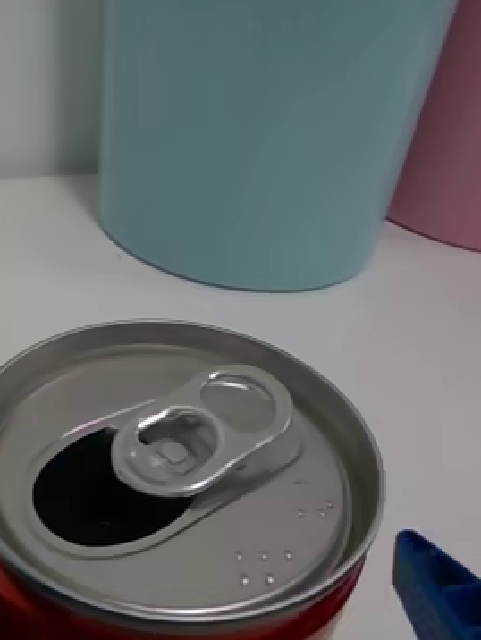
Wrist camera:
Which has the larger distance to the camera, pixel (x=124, y=74) or pixel (x=160, y=462)? Format: JSON
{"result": "pixel (x=124, y=74)"}
If you measured from the camera, how much farther would pixel (x=417, y=15) be than pixel (x=143, y=519)? Answer in cm. Format: JSON
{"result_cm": 19.5}
So how far away from us is pixel (x=238, y=426) in this picture? Answer in cm. Format: JSON
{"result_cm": 9.3}
For this image, determine the depth of pixel (x=283, y=631). Answer in cm. Format: JSON
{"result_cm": 7.4}
At what distance from the camera does pixel (x=68, y=556) appear? Answer in cm. Format: JSON
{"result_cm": 7.3}
